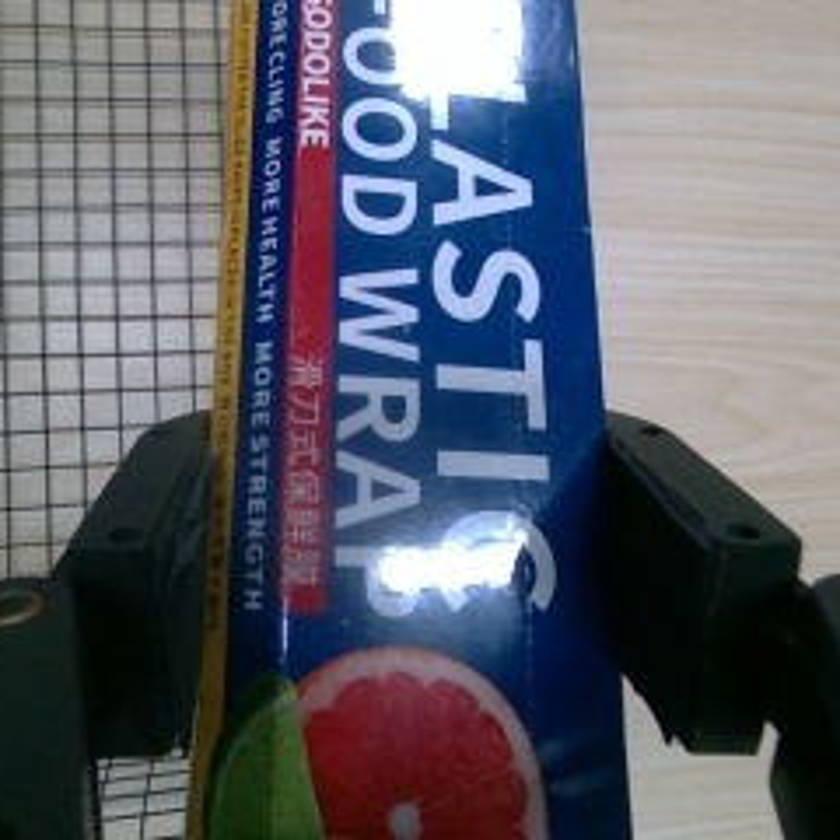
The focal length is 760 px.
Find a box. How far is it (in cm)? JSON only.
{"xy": [411, 715], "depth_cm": 7.8}
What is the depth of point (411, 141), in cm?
9.7
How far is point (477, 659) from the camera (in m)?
0.081
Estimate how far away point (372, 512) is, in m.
0.083
